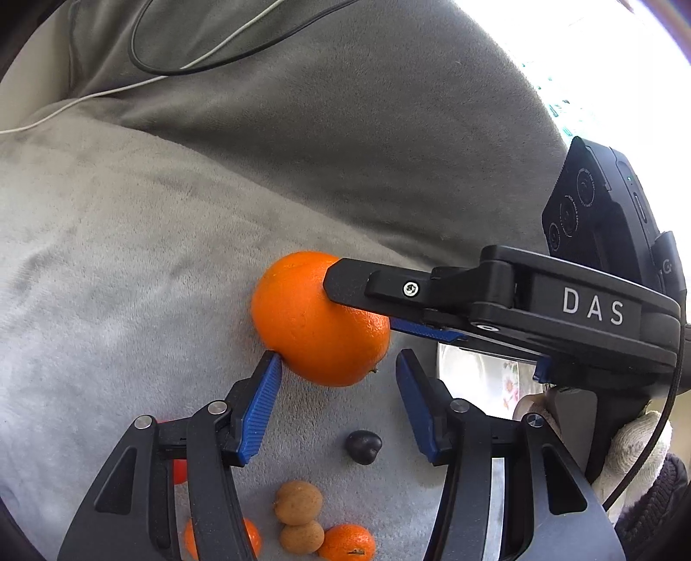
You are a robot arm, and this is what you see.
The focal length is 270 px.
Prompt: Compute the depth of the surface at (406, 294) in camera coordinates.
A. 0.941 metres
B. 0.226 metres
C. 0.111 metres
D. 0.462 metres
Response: C. 0.111 metres

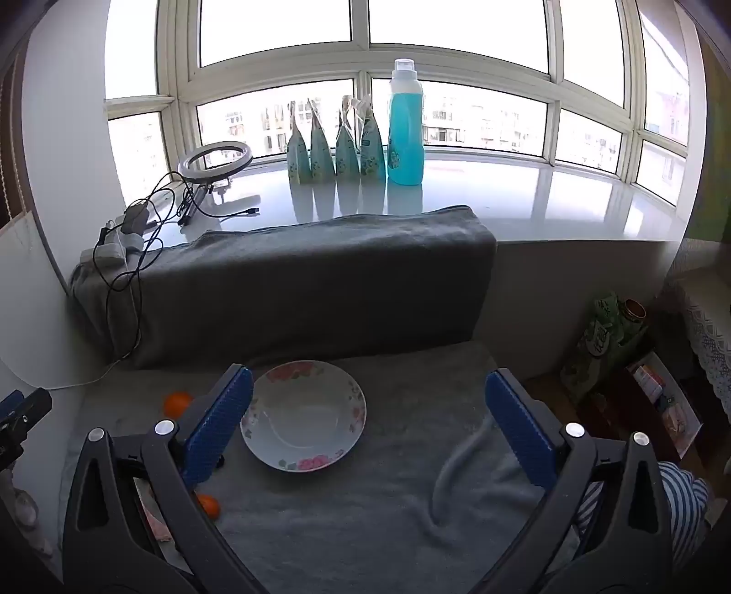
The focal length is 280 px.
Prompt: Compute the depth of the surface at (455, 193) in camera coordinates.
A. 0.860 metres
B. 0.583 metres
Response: B. 0.583 metres

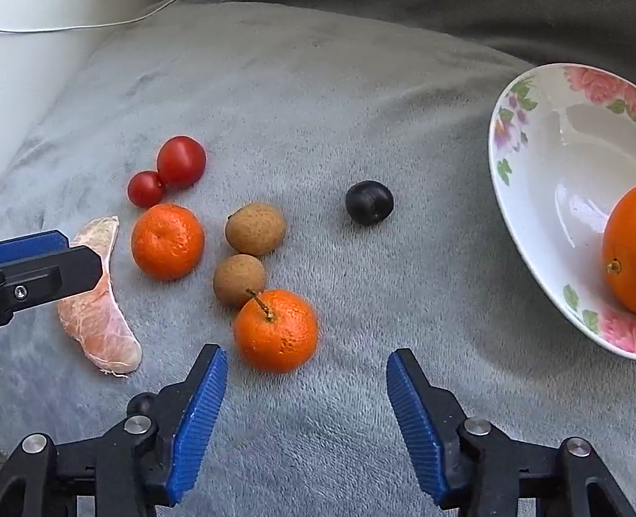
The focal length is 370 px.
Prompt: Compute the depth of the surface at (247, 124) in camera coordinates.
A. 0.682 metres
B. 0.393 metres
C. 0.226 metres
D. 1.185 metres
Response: C. 0.226 metres

